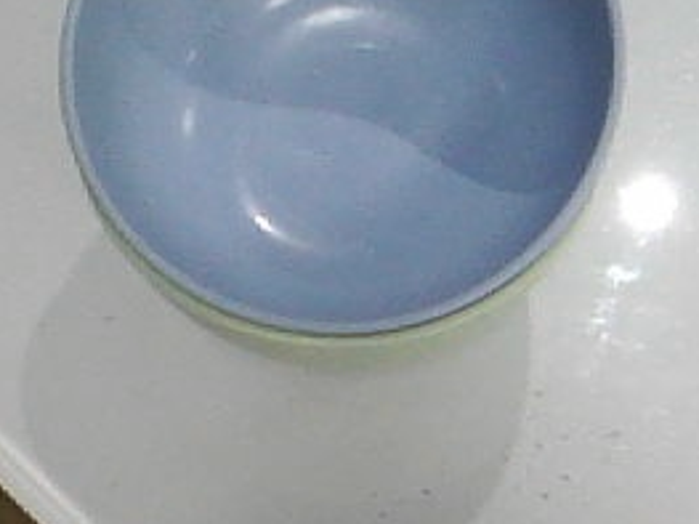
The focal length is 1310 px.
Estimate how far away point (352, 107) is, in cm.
36.9
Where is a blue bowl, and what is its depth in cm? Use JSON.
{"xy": [338, 25], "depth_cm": 37.1}
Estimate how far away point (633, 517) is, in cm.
34.9
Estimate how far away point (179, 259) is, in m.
0.33
